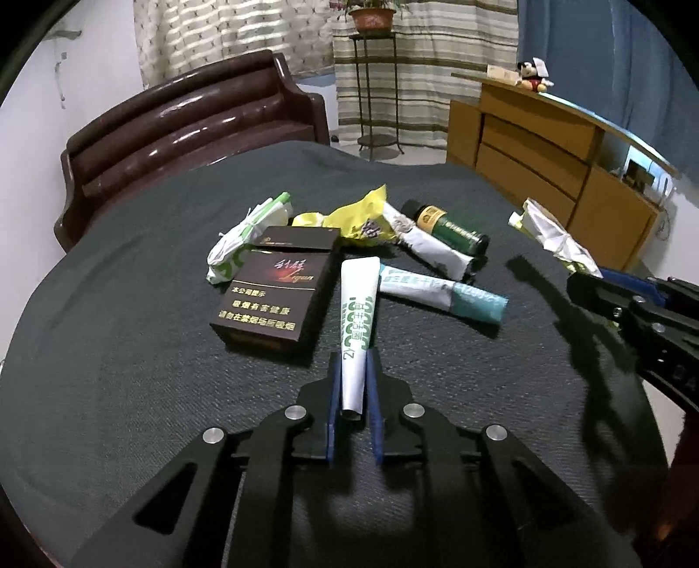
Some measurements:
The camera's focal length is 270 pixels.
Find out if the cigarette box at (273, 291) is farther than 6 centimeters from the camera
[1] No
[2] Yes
2
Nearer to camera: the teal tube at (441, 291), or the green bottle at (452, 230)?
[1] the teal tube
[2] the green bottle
1
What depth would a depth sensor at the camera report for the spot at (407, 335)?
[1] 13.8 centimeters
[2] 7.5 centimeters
1
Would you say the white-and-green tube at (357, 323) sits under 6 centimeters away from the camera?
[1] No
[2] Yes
1
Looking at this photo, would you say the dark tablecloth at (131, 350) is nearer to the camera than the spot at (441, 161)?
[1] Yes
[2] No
1
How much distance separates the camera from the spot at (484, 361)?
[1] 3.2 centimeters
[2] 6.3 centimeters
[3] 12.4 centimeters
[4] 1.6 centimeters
3
